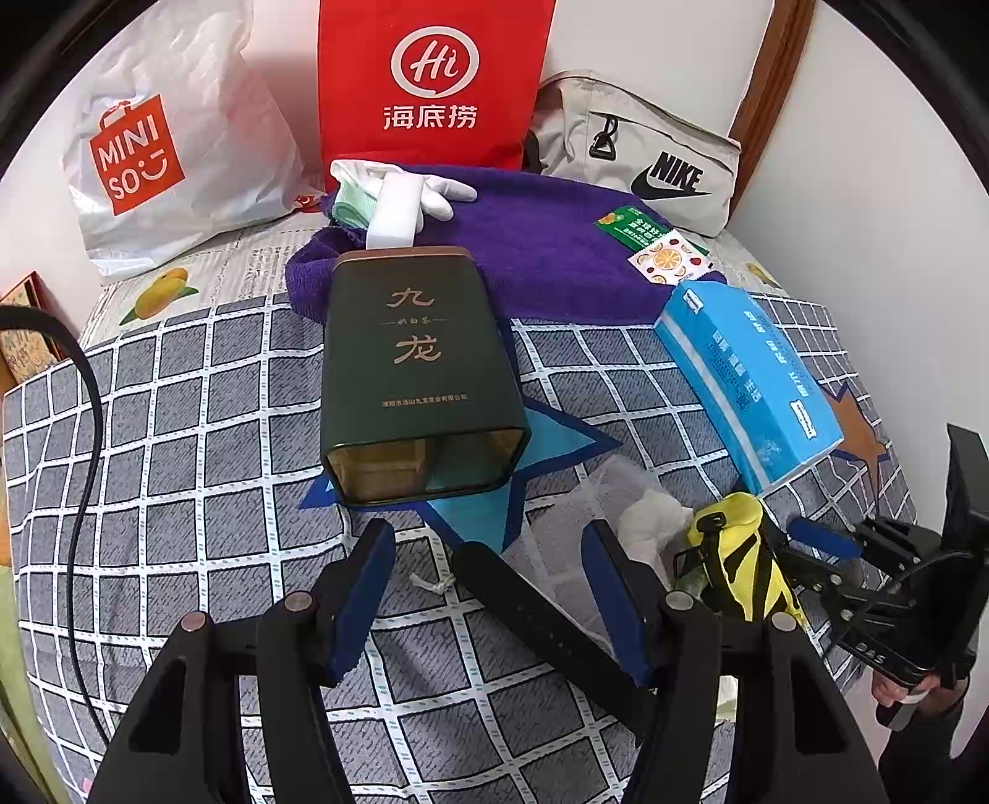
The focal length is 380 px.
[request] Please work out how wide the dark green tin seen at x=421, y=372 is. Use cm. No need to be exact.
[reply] Around 8 cm
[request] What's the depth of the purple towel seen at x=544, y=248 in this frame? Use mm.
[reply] Around 313 mm
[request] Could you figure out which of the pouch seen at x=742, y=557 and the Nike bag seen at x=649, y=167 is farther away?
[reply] The Nike bag
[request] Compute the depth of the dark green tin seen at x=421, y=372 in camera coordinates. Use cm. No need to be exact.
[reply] Around 14 cm
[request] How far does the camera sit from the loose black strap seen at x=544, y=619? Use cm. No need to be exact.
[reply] Around 15 cm
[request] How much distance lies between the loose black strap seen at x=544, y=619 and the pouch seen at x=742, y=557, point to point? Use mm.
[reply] Around 108 mm
